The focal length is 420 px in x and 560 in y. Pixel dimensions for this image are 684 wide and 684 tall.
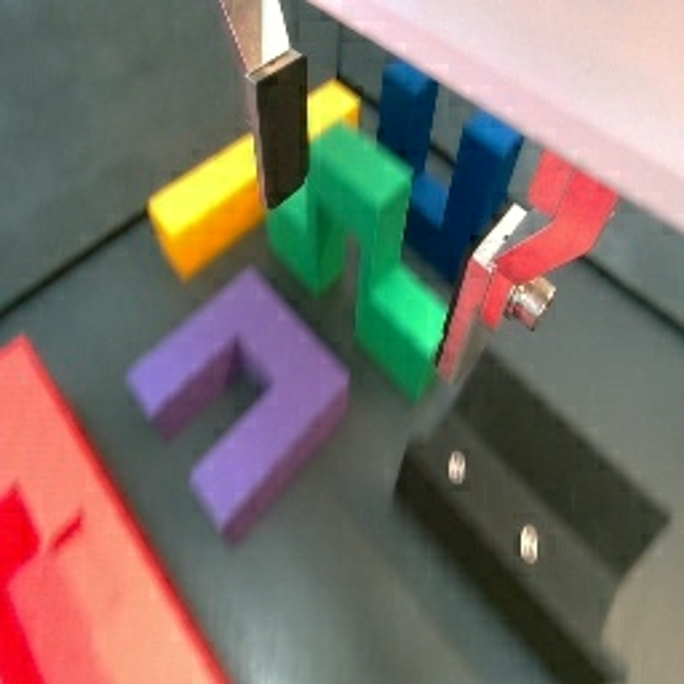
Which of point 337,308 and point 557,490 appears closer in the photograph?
point 557,490

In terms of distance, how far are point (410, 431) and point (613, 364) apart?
16.3 cm

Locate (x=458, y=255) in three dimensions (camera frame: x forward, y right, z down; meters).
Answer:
(0.319, 0.095, -0.051)

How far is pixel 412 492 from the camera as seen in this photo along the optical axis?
24.2 cm

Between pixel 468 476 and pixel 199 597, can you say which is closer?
pixel 199 597

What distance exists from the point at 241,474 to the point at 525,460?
17.1cm

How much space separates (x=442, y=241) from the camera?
1.065 ft

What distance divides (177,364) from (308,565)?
4.81 inches

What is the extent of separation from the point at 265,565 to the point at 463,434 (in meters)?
0.138

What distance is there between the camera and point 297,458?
0.844 feet

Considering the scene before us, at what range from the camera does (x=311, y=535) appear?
0.814ft

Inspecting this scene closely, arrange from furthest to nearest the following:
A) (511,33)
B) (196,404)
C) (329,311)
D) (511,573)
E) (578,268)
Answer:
(578,268) → (329,311) → (196,404) → (511,573) → (511,33)

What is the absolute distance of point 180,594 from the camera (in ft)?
0.732

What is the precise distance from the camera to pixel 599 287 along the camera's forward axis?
34.3 cm

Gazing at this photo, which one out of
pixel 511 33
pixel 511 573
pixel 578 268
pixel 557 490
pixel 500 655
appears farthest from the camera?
pixel 578 268

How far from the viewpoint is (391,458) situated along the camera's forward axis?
272mm

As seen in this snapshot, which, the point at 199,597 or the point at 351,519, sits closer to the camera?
the point at 199,597

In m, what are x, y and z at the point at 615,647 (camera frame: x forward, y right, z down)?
(0.226, 0.154, 0.124)

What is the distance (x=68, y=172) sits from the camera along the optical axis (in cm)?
32.5

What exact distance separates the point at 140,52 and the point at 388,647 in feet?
1.257

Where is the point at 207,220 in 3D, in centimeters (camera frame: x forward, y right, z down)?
(32.2, -9.8, -7.2)

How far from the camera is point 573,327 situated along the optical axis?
0.324m

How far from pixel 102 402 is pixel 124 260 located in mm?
101
